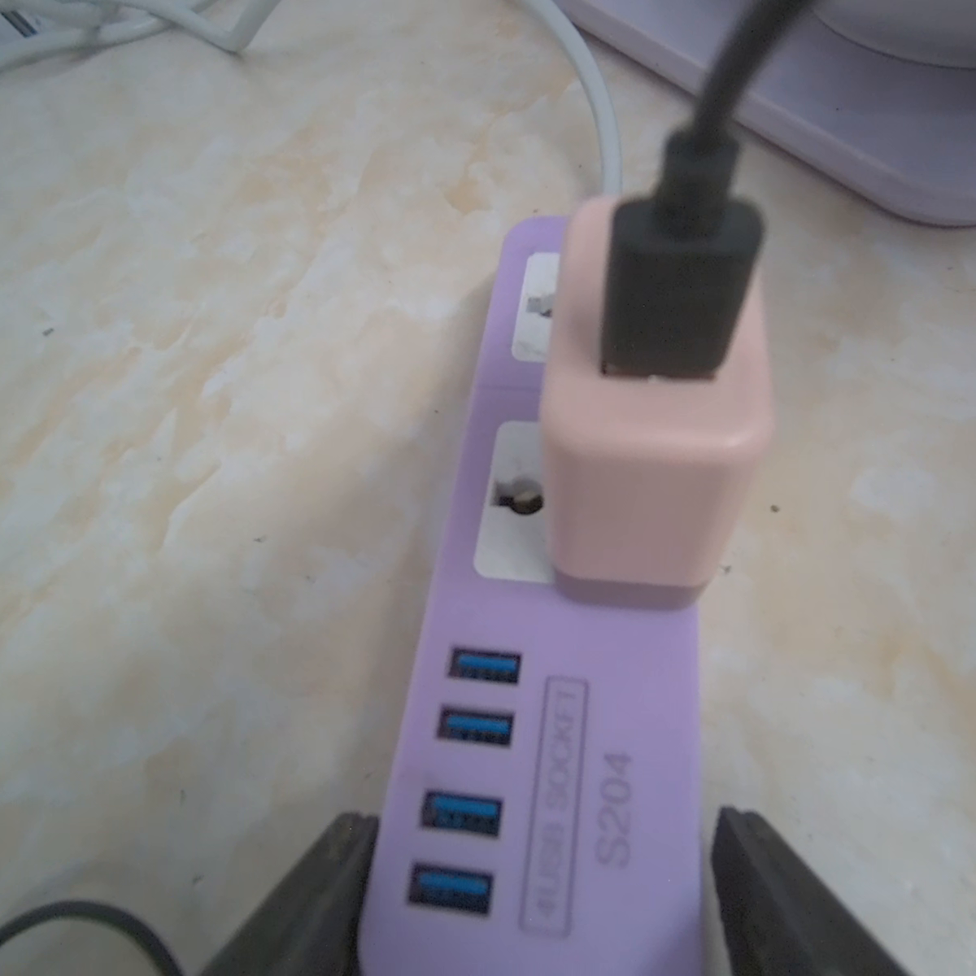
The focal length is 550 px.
Which way, and how far, should the hand shift sideways to be centered on the pink adapter?
Answer:
0.6 inches right
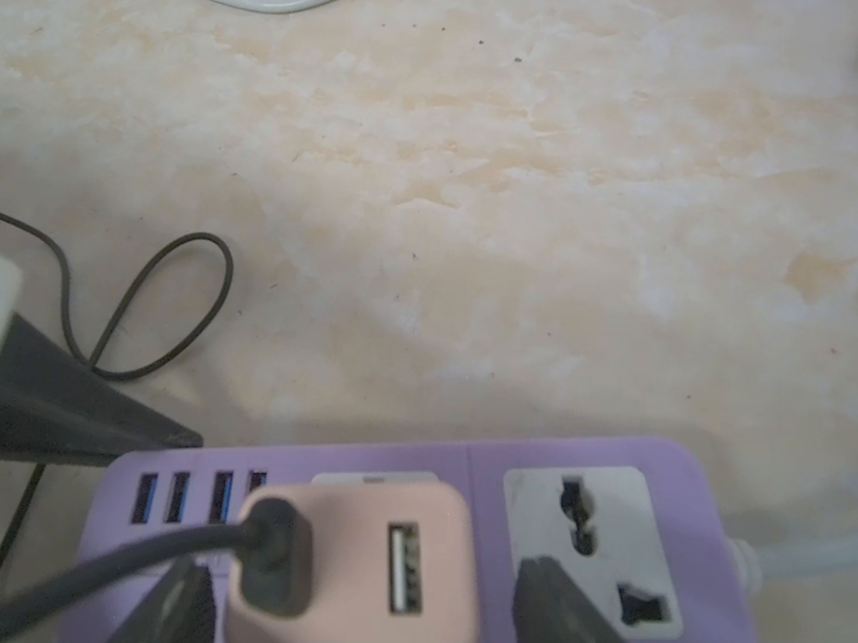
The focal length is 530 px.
Which way, and how far, should the hand shift sideways to be centered on the power strip?
a) 2.0 inches left b) 2.0 inches right
Answer:
b) 2.0 inches right
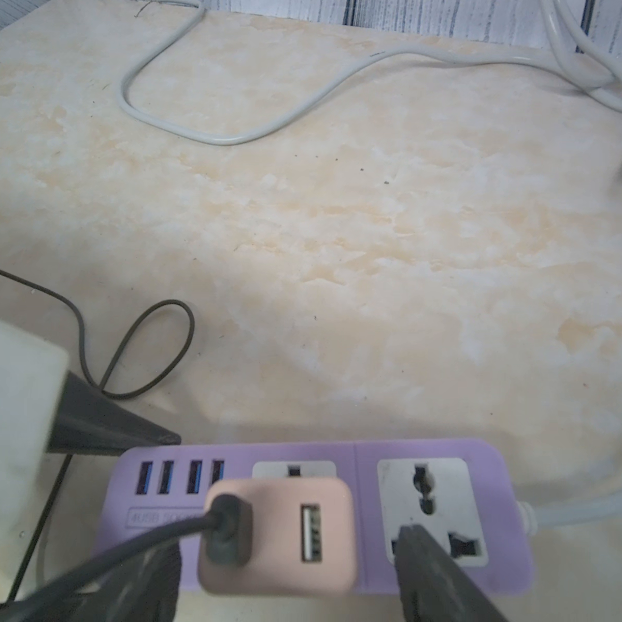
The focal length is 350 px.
Which way, and how far, should the hand shift sideways to be centered on the power strip?
a) 2.0 inches right b) 2.0 inches left
Answer:
a) 2.0 inches right
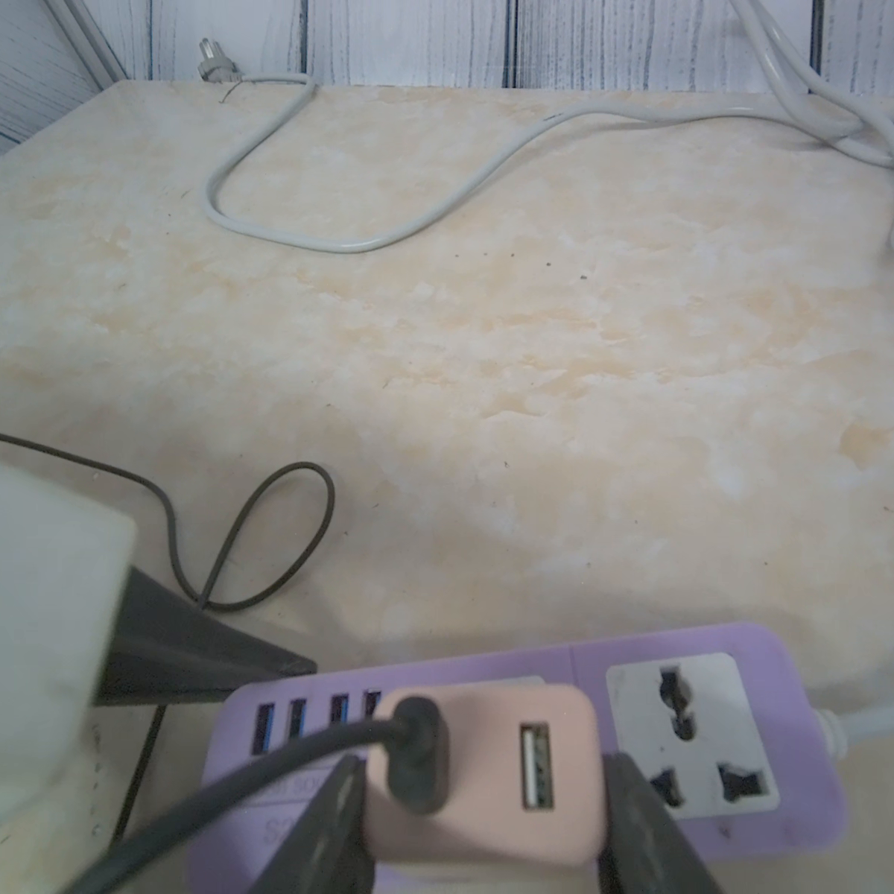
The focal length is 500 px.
Which way, and how far, should the hand shift sideways to be centered on the power strip?
a) 1.9 inches right b) 1.9 inches left
Answer:
a) 1.9 inches right
